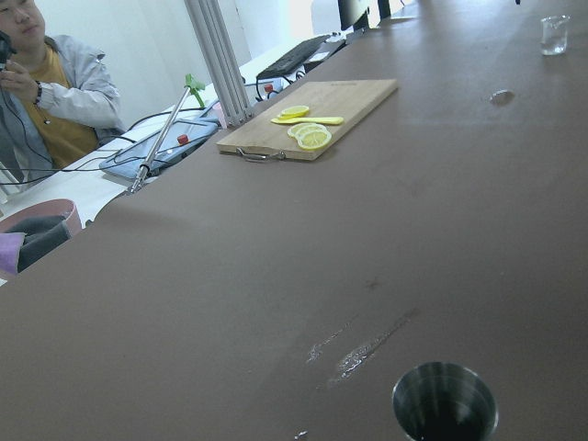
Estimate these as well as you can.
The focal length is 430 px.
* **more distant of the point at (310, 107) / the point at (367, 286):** the point at (310, 107)
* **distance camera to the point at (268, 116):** 1.03 m
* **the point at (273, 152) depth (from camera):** 0.89 m
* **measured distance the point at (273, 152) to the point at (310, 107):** 0.19 m
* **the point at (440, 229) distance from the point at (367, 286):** 0.15 m
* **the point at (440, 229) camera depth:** 0.58 m
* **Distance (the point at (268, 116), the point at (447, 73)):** 0.44 m
